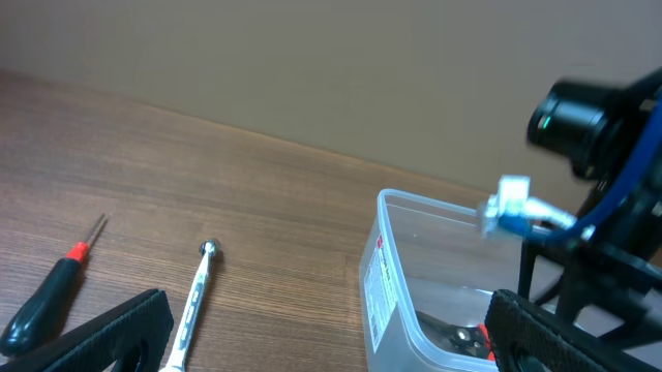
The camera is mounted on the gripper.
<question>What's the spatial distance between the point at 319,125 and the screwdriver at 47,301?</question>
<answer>Straight-line distance, the point at 319,125 to the screwdriver at 47,301: 44.7 centimetres.</answer>
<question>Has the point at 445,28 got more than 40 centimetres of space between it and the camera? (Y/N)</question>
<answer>Y.</answer>
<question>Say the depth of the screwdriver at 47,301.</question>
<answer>The screwdriver at 47,301 sits 23.2 centimetres from the camera.</answer>
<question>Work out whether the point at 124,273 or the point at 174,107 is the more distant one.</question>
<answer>Comparing the point at 174,107 and the point at 124,273, the more distant object is the point at 174,107.</answer>
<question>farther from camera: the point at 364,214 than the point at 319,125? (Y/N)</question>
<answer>N.</answer>
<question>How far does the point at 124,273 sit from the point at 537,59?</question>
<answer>distance from the point at 537,59 to the point at 124,273 is roughly 63.7 centimetres</answer>
